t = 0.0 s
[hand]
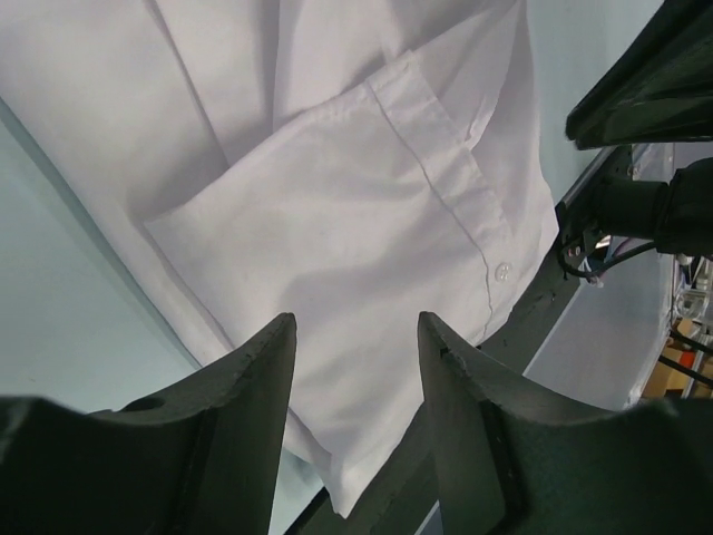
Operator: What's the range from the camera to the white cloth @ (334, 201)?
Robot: 0.204 m.
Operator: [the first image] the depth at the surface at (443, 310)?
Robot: 0.228 m.
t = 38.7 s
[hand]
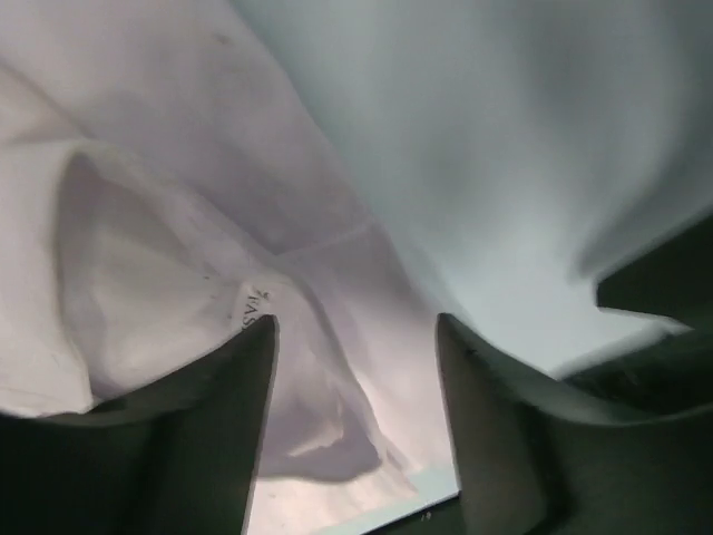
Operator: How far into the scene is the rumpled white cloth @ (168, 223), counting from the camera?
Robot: 0.151 m.
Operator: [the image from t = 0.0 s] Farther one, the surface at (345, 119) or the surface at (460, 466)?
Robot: The surface at (345, 119).
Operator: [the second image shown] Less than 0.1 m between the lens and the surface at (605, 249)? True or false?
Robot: False.
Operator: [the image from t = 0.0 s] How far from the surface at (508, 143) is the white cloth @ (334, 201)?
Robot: 0.128 m.
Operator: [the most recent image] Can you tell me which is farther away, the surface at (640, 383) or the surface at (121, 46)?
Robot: The surface at (121, 46).
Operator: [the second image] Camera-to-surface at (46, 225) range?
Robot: 0.142 m.
